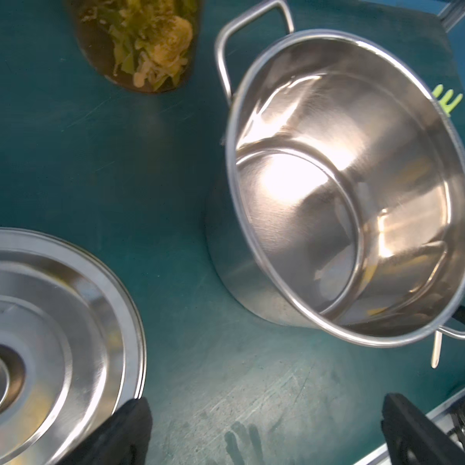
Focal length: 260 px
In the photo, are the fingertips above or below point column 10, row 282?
In the photo, the fingertips are below point column 10, row 282.

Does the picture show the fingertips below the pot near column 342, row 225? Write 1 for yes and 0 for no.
1.

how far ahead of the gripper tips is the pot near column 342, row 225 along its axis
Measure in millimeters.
About 310 millimeters.

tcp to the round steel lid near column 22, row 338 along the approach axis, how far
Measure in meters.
0.114 meters along the approach axis.

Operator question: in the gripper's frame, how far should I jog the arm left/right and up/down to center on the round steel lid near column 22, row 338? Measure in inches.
The gripper should go 8.8 inches to the left and 3.5 inches down.

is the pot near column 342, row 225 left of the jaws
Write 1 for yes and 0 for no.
0

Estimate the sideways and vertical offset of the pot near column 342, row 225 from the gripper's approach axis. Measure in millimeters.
To line the gripper up with the pot near column 342, row 225 in its own frame, it should move 117 millimeters to the right and 67 millimeters down.

